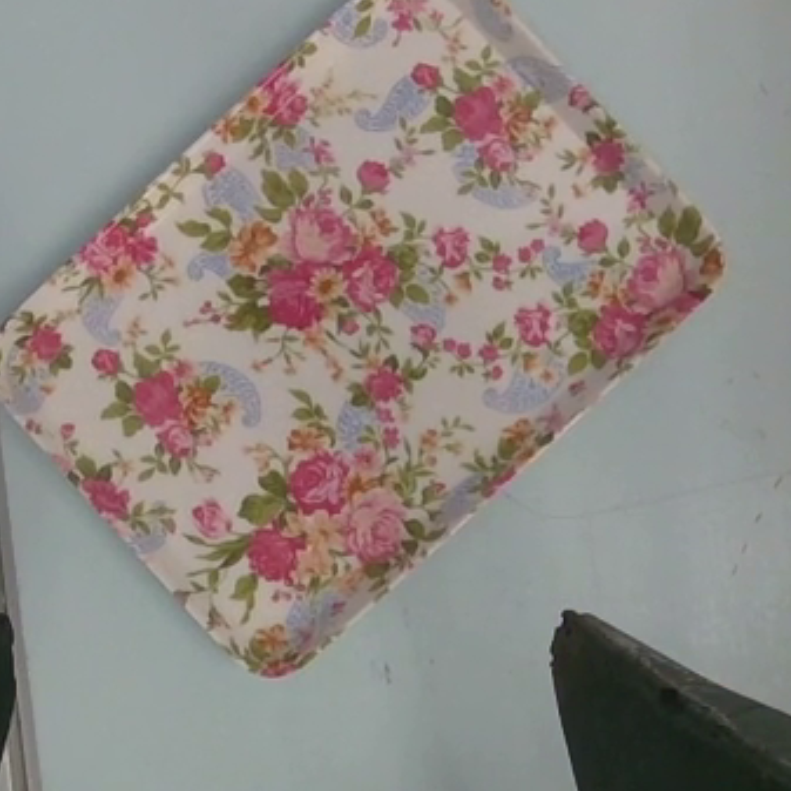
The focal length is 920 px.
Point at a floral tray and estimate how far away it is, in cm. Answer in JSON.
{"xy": [414, 254], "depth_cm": 43.3}
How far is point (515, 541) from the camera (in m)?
0.434
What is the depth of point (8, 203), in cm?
44.1
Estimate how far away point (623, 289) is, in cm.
43.1
